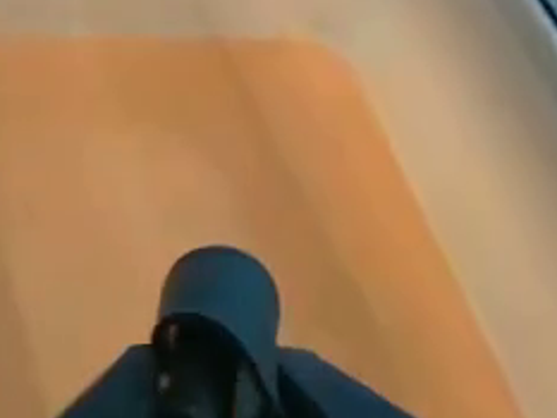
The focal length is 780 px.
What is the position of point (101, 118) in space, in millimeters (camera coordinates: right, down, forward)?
(-56, -29, 242)

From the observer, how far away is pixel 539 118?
0.251m

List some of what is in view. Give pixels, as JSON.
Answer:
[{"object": "small black rubber band", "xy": [216, 335]}]

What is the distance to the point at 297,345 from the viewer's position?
22.3 centimetres

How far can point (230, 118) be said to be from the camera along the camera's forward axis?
26.5 centimetres

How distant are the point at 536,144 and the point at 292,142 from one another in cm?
7.5

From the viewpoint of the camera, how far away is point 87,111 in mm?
242

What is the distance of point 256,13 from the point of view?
0.942 feet

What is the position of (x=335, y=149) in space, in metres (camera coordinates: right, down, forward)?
(0.018, -0.020, 0.276)

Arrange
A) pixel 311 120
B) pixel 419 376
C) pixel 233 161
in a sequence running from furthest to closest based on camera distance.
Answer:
pixel 311 120 → pixel 233 161 → pixel 419 376

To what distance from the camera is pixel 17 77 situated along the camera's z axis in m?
0.238

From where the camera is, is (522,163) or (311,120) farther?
(311,120)

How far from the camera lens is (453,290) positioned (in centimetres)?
25.9

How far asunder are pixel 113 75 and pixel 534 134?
0.133 meters

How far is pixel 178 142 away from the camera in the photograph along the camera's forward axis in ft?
0.819

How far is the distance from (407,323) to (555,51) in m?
0.091

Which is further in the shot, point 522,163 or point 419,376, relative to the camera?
point 522,163

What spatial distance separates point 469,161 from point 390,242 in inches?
1.60
